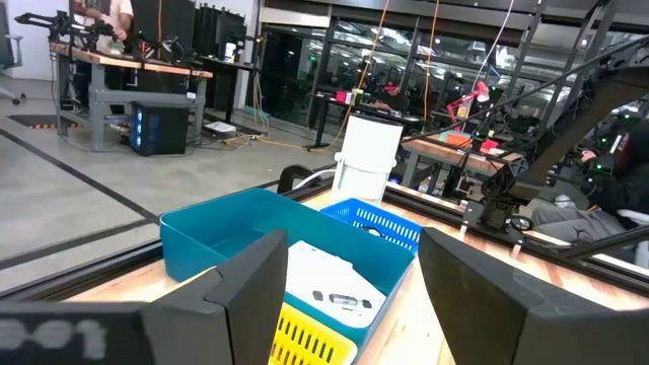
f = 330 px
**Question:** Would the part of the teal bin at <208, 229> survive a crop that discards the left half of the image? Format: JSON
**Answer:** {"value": "no"}

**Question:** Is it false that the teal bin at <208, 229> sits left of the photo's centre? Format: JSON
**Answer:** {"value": "no"}

